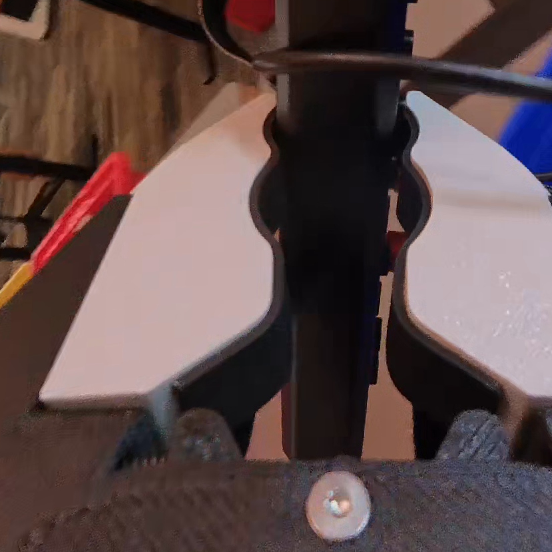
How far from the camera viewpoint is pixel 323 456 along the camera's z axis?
0.16 metres

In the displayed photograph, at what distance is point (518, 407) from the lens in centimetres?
6.6

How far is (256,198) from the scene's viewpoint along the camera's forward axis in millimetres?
94

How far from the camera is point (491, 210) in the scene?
0.285 feet

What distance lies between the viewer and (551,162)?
252mm

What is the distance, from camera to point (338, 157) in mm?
105

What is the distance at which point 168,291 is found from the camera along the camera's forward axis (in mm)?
81

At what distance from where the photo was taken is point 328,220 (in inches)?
4.52
